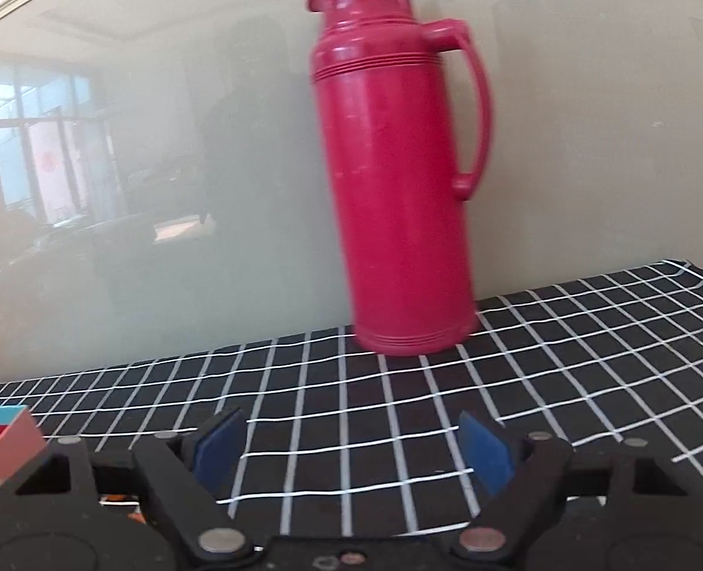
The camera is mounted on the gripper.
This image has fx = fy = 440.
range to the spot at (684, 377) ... 278mm
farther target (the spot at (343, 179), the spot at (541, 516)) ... The spot at (343, 179)
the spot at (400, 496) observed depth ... 245mm
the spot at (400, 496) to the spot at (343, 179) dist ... 269mm
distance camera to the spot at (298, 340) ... 476mm
